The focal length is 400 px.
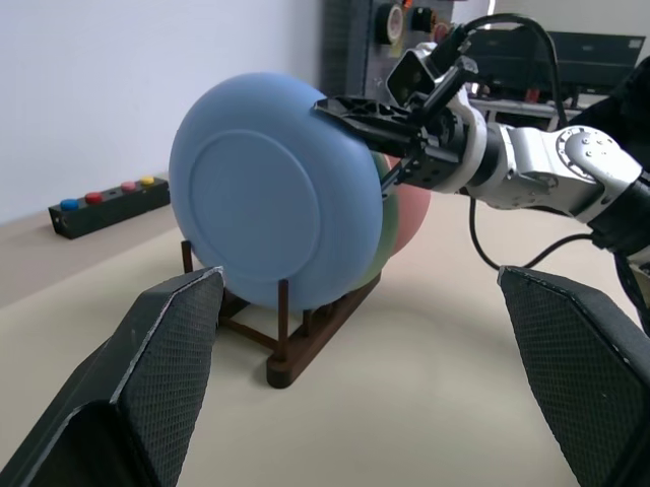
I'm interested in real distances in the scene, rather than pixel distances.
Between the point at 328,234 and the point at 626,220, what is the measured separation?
0.21 m

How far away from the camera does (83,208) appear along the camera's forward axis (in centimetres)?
49.1

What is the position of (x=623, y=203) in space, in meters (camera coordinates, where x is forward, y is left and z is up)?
(0.271, -0.205, 0.031)

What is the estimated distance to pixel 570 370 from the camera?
0.238 ft

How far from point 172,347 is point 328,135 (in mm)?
186

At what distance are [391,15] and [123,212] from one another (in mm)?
716

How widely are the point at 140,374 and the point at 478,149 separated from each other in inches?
10.02

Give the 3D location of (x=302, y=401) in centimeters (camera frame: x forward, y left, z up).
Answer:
(28.4, 1.5, -10.9)

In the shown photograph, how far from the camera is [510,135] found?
11.14 inches

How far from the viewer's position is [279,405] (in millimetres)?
280

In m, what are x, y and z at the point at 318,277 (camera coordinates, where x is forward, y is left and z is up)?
(0.266, 0.004, -0.020)

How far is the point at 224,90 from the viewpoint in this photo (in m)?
0.25

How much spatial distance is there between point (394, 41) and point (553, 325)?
98.3 cm

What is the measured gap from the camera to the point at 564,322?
0.07 meters

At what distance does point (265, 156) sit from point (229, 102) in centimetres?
4.1

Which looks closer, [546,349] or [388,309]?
[546,349]

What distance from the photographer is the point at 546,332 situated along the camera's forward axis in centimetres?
8.1

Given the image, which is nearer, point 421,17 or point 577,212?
point 577,212

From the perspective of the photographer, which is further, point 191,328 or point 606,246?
point 606,246

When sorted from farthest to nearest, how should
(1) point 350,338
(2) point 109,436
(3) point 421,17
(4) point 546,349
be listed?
(3) point 421,17 > (1) point 350,338 > (4) point 546,349 > (2) point 109,436

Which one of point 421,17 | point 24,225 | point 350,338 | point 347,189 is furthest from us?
point 421,17

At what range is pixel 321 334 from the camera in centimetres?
31.6

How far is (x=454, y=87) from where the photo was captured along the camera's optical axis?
0.801 ft
